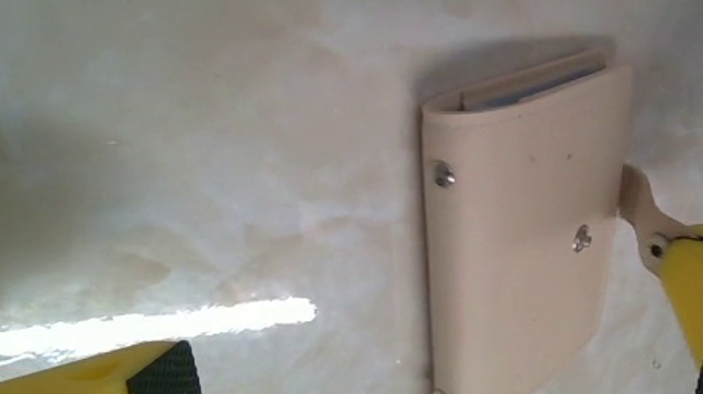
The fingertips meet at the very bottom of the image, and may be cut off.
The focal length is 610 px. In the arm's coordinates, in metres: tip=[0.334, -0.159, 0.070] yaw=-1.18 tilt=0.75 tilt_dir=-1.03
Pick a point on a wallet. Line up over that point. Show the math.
Wallet: at (523, 147)
Spot straight below the gripper: (271, 243)
Error right in the image ≈ 0.060 m
Error up in the image ≈ 0.013 m
Image right, in the arm's axes = (cos(yaw), sin(yaw)) = (cos(-1.18), sin(-1.18)) = (0.381, -0.925)
Image up, in the arm's axes = (-sin(yaw), cos(yaw)) = (0.925, 0.381)
Move = error right * image right + error up * image up = 0.060 * (0.381, -0.925) + 0.013 * (0.925, 0.381) = (0.035, -0.051) m
Target = tip + move = (0.334, -0.159) + (0.035, -0.051) = (0.369, -0.210) m
Length of the move = sqrt(0.035^2 + (-0.051)^2) = 0.062 m
Lined up before the move (within 0.02 m)? 0.062 >= 0.02, so no
